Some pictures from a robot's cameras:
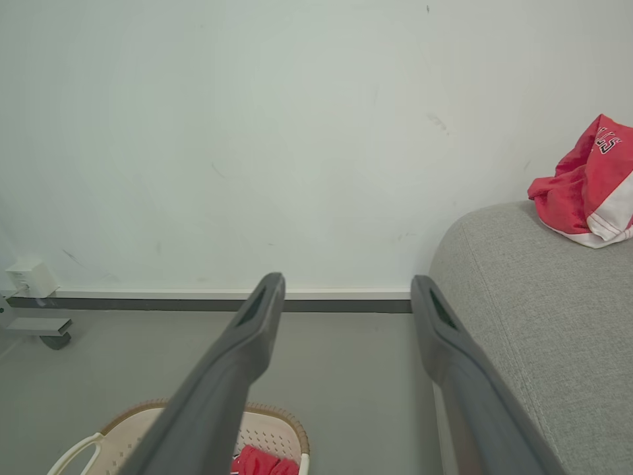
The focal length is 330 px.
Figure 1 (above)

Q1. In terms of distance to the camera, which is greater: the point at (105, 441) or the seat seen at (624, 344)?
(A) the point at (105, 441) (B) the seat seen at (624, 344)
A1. A

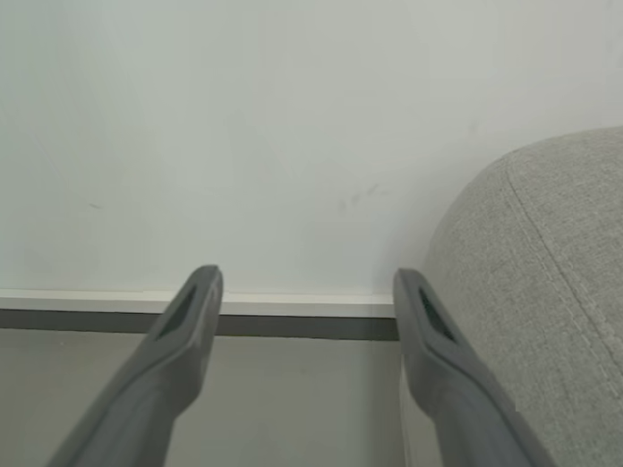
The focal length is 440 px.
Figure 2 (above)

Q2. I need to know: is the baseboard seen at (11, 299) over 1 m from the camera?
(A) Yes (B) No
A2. B

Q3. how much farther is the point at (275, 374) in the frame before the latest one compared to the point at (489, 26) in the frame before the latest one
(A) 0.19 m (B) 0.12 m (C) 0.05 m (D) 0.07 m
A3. A

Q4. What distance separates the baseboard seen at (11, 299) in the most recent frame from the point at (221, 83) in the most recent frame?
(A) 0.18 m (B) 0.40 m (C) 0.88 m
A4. B

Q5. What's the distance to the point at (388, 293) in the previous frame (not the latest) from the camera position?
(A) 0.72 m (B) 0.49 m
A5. A

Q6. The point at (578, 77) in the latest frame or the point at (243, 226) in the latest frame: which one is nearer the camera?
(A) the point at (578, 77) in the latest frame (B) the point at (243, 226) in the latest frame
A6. A

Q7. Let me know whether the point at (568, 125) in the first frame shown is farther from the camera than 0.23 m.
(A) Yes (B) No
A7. A

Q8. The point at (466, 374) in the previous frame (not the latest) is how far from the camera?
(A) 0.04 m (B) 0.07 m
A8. B

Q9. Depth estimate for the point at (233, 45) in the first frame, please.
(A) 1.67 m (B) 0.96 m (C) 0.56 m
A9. C

